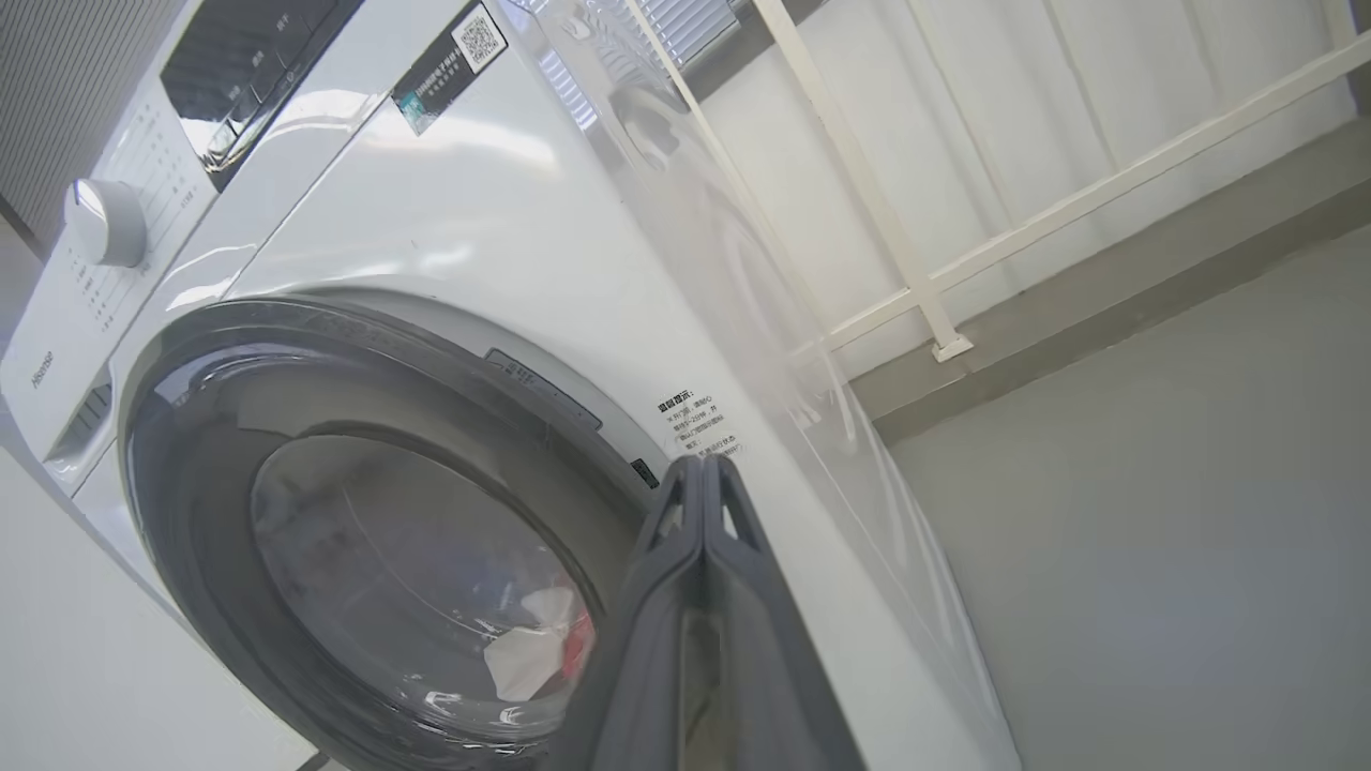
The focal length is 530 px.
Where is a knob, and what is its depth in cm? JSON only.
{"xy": [104, 221], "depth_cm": 30.1}
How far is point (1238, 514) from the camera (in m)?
0.518
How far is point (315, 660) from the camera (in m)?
0.435
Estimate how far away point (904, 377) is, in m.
0.980
